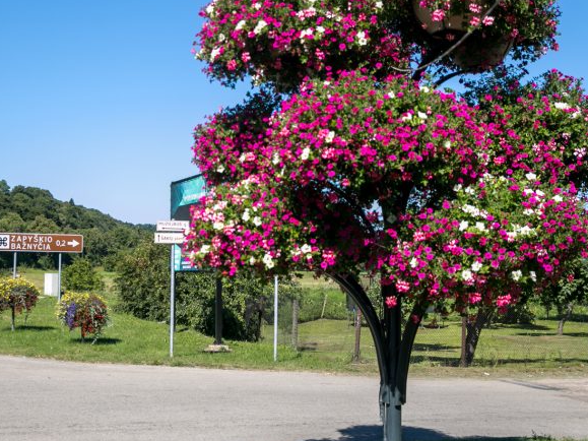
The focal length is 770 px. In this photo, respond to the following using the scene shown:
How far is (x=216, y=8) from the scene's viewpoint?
6119mm

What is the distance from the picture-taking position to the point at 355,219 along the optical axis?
233 inches

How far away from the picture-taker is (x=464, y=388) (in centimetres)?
1467

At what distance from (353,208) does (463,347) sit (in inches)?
523

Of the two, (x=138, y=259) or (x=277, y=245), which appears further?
(x=138, y=259)

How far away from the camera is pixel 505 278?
17.4 feet

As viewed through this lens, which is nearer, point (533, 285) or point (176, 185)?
point (533, 285)

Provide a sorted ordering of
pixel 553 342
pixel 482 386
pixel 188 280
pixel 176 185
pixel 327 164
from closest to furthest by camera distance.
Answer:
pixel 327 164 → pixel 482 386 → pixel 176 185 → pixel 188 280 → pixel 553 342

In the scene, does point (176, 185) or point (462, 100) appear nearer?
point (462, 100)

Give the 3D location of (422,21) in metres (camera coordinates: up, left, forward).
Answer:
(1.58, -1.02, 6.13)

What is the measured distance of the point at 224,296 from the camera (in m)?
25.8

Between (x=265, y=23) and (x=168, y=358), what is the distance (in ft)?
38.3

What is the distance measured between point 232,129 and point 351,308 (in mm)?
23018

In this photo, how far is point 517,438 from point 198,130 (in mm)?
5954

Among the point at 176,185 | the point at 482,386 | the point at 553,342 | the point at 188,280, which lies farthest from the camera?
the point at 553,342

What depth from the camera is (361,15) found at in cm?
603

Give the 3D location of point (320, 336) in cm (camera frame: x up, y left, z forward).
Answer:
(-492, -110, 3285)

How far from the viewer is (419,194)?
19.9 feet

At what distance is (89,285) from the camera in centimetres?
4273

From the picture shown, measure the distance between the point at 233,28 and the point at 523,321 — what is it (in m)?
37.1

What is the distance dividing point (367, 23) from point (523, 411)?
8374 mm

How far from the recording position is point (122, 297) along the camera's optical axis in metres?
30.8

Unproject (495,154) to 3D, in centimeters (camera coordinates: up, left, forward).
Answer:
(51, -154, 599)
